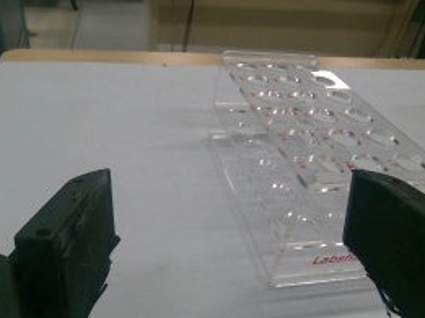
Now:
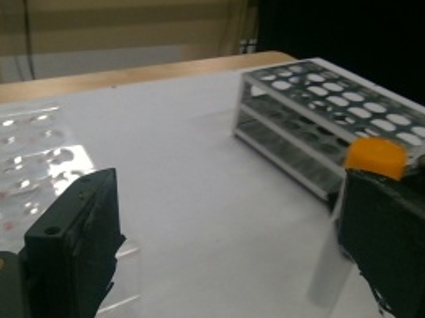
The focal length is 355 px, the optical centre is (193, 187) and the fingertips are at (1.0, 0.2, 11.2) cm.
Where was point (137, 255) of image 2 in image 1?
out of view
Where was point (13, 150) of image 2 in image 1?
[296, 85]
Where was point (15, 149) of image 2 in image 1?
[296, 84]
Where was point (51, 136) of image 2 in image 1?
[320, 82]
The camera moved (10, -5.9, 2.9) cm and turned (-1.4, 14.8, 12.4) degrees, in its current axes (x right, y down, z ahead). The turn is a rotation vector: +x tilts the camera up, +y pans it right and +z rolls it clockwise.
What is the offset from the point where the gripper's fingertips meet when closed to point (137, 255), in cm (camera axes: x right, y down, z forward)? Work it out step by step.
Match in image 1: out of view, so can't triangulate
Depth ≈ 16.4 cm
Right of the camera = (x − centre x) × depth ÷ focal length = (137 − 193) × 16.4 ÷ 355 = -2.6 cm
Down from the camera = (y − centre y) × depth ÷ focal length = (255 − 187) × 16.4 ÷ 355 = 3.1 cm
Offset = (right, down, depth) − fingertips = (-2.6, 3.1, 16.4) − (1.0, 0.2, 11.2) = (-3.6, 2.9, 5.2) cm
Between the fingers? no
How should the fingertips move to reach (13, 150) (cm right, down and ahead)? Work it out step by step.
Match in image 1: (296, 85)
Lens distortion: small
Without the rotation = (296, 85) rotated by (1.4, -14.8, -12.4) degrees = (178, 69)
Shift in x = 178 − 13 = 165 px
Pixels from centre = 178 − 193 = -15 px
Depth = (focal length × move right − pixels from centre × move ahead) ÷ shift = (355 × 10 − (-15) × 2.9) ÷ 165 = (3550 − (-43.5)) ÷ 165 = 3593.5 ÷ 165 = 21.8 cm
Right of the camera = (x − centre x) × depth ÷ focal length = (13 − 193) × 21.8 ÷ 355 = -11.1 cm
Down from the camera = (y − centre y) × depth ÷ focal length = (150 − 187) × 21.8 ÷ 355 = -2.3 cm
Offset = (right, down, depth) − fingertips = (-11.1, -2.3, 21.8) − (1.0, 0.2, 11.2) = (-12.1, -2.5, 10.6) cm
Between the fingers? no
